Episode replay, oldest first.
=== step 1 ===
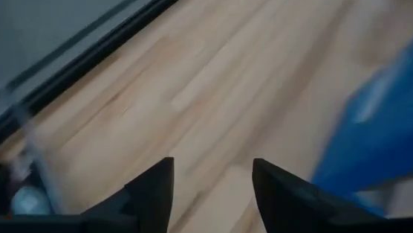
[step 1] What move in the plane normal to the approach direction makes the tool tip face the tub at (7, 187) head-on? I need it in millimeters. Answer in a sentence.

The horizontal and vertical correction to target the tub at (7, 187) is 228mm to the left and 101mm down.

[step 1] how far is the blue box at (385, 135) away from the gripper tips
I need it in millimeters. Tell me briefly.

Distance from the fingertips to the blue box at (385, 135): 169mm.

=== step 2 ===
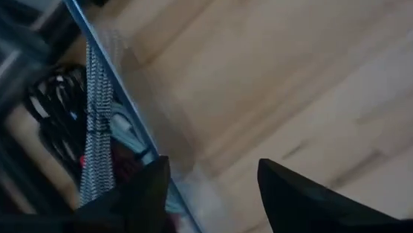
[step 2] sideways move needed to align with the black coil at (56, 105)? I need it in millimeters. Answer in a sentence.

The TCP must translate sideways to align with the black coil at (56, 105), by 131mm to the left.

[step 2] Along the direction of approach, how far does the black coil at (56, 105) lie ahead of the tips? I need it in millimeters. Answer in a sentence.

The fingertips would draw level with the black coil at (56, 105) after a forward move of 105mm.

